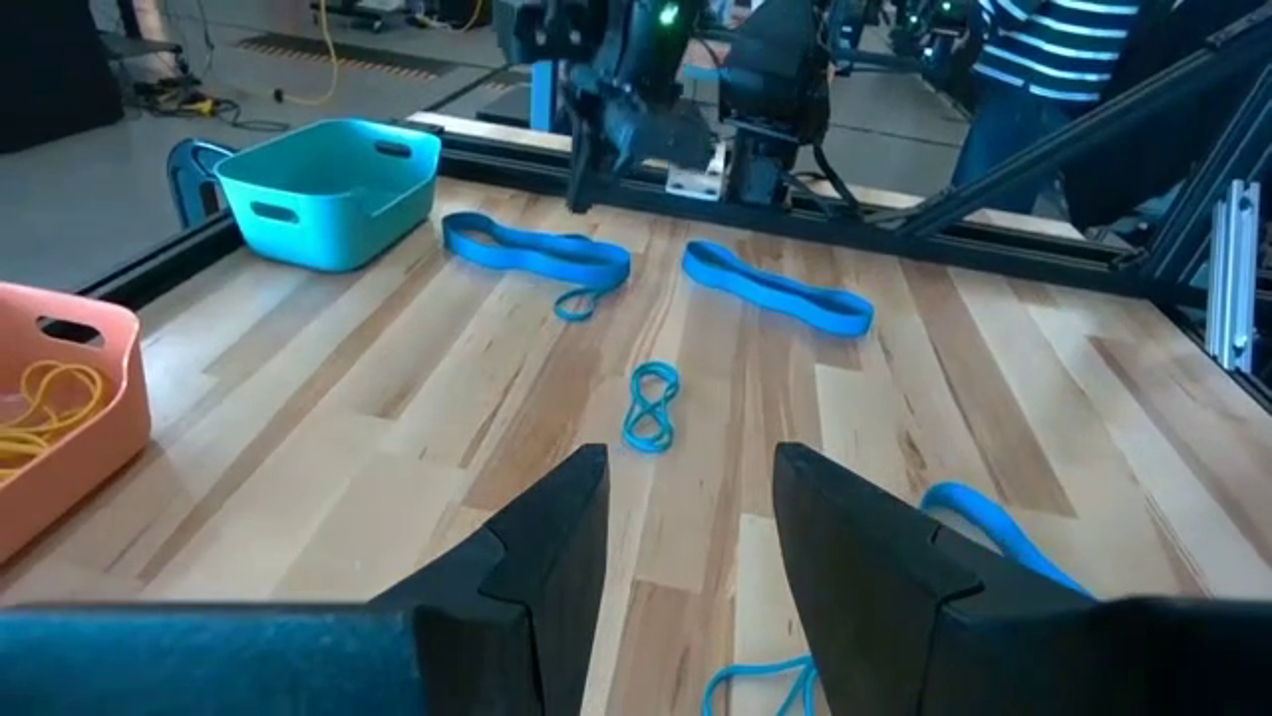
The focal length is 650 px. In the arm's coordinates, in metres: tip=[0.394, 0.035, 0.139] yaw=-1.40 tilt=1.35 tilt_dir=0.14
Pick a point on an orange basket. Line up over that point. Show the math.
Orange basket: pixel (104, 444)
Going straight down, the gripper lands: below the image
Error right in the image ≈ -0.220 m
Error up in the image ≈ 0.121 m
Image right, in the arm's axes = (cos(yaw), sin(yaw)) = (cos(-1.40), sin(-1.40)) = (0.170, -0.985)
Image up, in the arm's axes = (-sin(yaw), cos(yaw)) = (0.985, 0.170)
Move = error right · image right + error up · image up = -0.220 · (0.170, -0.985) + 0.121 · (0.985, 0.170) = (0.082, 0.237) m
Target = tip + move = (0.394, 0.035) + (0.082, 0.237) = (0.476, 0.272) m
Distance to move = √(0.082² + 0.237²) = 0.251 m
Lined up to begin with (within 0.02 m)? 0.251 ≥ 0.02, so no
